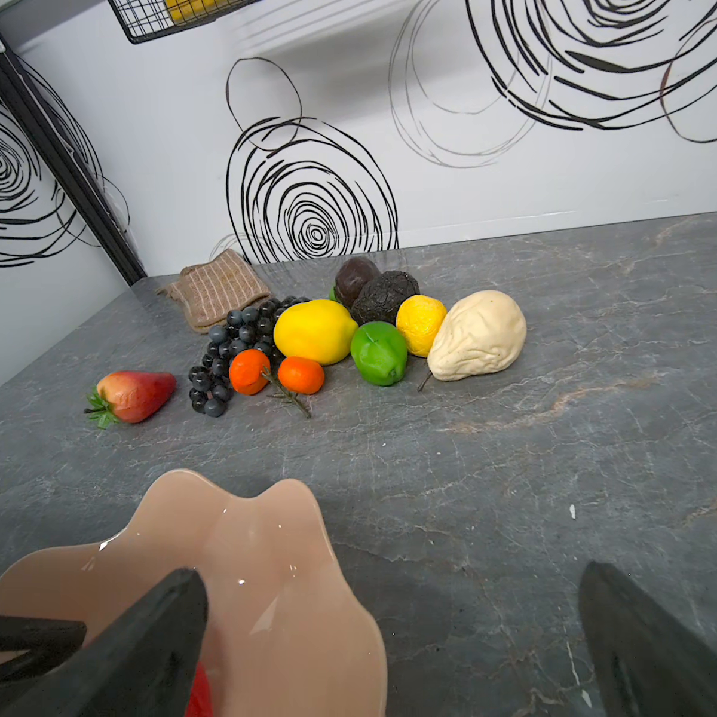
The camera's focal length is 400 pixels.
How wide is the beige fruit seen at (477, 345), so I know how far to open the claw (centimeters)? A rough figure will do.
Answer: 8 centimeters.
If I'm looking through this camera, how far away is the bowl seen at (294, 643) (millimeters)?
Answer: 212 millimeters.
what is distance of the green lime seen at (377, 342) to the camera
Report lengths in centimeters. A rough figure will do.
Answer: 36 centimeters.
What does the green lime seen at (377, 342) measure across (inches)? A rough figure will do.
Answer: 2 inches.
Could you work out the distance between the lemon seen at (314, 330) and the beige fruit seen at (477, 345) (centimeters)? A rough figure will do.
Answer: 16 centimeters.
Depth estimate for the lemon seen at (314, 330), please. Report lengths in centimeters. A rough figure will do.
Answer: 39 centimeters.
